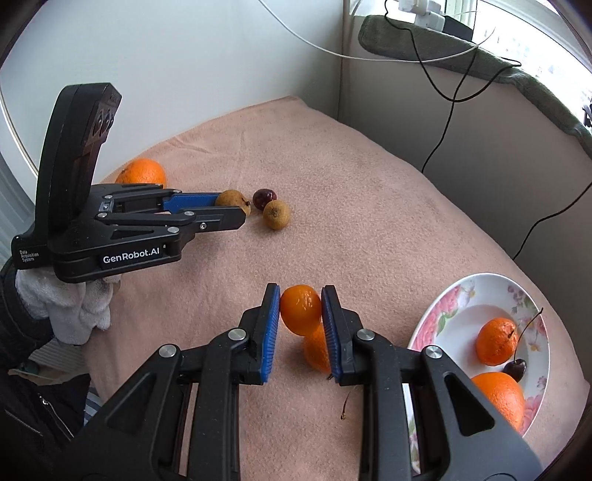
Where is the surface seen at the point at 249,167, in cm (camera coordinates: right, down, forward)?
(-6.0, -8.2, 27.1)

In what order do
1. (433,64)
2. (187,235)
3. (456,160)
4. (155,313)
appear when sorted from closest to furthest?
(187,235), (155,313), (433,64), (456,160)

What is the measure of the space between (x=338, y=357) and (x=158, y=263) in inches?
4.02

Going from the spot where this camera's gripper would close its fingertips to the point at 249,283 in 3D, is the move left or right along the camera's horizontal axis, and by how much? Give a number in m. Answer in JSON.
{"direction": "left", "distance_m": 0.041}

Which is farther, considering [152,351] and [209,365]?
[152,351]

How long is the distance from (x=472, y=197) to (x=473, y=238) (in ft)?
0.545

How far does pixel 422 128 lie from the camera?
33.4 cm

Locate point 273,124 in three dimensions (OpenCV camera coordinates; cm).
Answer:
(-3.8, -17.3, 33.1)

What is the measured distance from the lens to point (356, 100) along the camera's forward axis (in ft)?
1.423

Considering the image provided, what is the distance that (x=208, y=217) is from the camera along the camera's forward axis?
0.151 metres

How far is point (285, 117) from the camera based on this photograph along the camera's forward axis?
0.344m

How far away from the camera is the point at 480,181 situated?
283 mm

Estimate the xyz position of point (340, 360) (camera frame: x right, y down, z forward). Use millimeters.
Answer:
(15, 44, 69)

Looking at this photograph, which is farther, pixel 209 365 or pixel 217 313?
pixel 217 313

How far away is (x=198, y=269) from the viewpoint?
189 mm

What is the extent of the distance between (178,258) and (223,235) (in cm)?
9.6

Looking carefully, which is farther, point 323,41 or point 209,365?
point 323,41

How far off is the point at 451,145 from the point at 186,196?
1.290ft

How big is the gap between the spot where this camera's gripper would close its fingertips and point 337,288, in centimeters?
6.0

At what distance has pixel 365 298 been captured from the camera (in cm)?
17.4

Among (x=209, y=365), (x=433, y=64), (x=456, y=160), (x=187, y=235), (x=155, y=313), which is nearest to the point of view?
(x=209, y=365)

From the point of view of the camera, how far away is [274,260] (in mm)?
197

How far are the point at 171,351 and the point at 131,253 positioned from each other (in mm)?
59

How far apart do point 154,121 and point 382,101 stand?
416mm

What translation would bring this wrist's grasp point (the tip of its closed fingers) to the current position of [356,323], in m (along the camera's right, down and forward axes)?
(0.023, 0.001, -0.041)

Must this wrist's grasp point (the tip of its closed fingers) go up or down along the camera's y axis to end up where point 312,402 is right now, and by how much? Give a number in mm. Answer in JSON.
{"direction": "down", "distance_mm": 81}

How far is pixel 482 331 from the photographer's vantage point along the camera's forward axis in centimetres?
12.8
